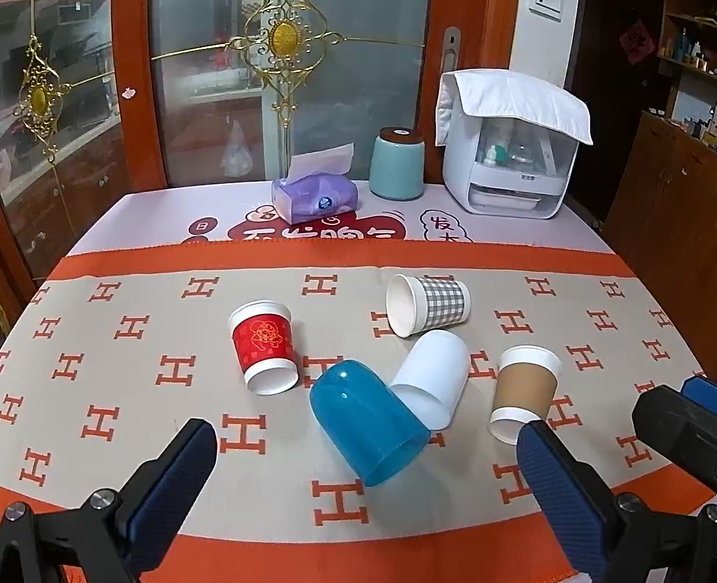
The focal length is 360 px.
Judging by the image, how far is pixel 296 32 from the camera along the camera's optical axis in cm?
61.3

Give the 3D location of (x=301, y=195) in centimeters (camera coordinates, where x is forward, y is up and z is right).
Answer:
(61.7, 17.0, -10.0)

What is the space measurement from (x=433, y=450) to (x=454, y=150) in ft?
1.94

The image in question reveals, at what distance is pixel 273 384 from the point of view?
358 mm

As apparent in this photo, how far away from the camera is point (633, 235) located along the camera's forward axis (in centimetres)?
177.4

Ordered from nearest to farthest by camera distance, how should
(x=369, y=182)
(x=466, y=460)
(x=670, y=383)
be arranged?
1. (x=466, y=460)
2. (x=670, y=383)
3. (x=369, y=182)

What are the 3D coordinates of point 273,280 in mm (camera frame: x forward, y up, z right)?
(512, 17, -122)

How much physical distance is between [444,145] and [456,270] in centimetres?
37.3

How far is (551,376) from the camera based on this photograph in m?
0.32

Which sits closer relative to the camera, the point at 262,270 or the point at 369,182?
the point at 262,270

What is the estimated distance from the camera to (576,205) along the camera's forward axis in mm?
2638

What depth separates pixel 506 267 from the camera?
57.5 centimetres

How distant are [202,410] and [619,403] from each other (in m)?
0.51

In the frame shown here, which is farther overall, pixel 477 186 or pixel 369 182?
pixel 369 182

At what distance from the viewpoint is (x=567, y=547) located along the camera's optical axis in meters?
0.07

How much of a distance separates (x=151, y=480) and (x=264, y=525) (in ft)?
0.79

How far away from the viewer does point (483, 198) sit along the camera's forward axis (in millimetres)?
696
